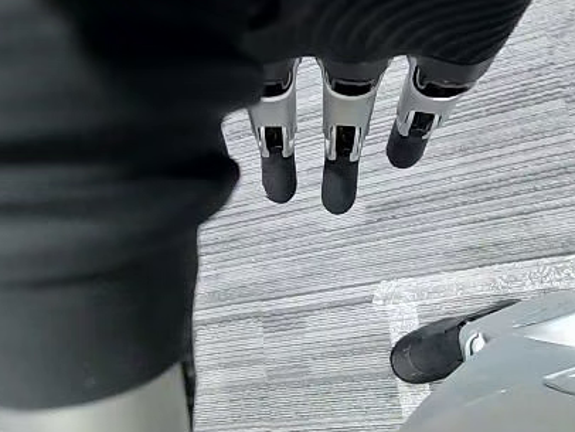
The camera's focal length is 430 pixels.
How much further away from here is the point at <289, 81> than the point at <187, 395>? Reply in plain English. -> The distance from the camera to the point at <289, 81> exceeds that to the point at <187, 395> by 1.9 inches.
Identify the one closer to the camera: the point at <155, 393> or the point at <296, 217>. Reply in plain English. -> Measured from the camera, the closer of the point at <155, 393> and the point at <296, 217> is the point at <155, 393>.
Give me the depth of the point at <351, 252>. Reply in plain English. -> The point at <351, 252> sits 21.6 inches from the camera.
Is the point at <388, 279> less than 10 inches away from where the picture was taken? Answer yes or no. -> no
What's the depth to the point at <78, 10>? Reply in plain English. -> The point at <78, 10> has a depth from the camera of 1.4 inches.
